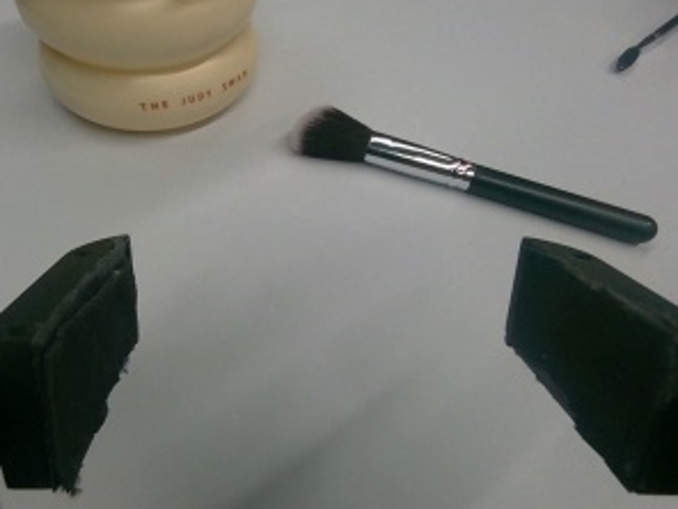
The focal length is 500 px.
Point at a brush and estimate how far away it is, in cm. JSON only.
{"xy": [330, 136], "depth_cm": 21.8}
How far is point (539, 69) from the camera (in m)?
0.278
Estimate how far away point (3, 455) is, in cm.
6.6
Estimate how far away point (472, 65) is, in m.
0.278
